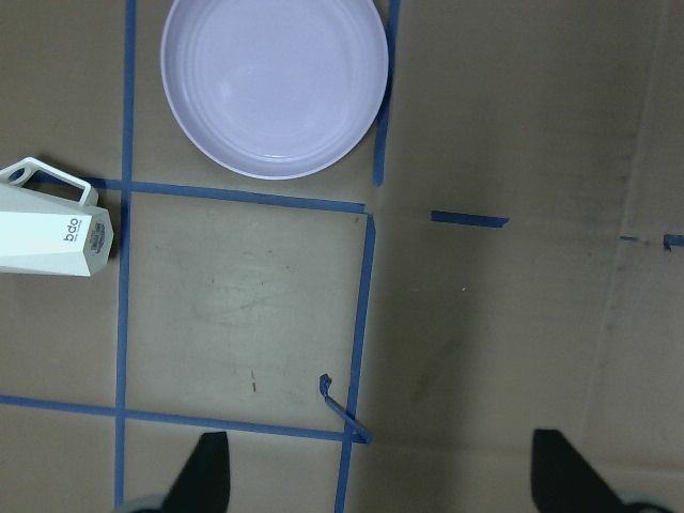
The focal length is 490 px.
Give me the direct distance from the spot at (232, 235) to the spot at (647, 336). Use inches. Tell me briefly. ~17 in
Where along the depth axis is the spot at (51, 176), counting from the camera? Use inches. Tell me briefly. 19 in or so.
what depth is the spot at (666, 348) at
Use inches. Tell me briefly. 19 in or so.
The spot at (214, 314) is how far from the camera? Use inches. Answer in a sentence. The spot at (214, 314) sits about 20 in away.
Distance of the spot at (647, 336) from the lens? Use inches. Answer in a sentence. I'd estimate 19 in.
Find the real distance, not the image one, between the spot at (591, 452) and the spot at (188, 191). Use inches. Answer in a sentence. It comes to 19 in.
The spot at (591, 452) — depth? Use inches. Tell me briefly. Depth: 20 in.
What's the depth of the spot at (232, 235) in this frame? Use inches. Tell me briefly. Close to 19 in.
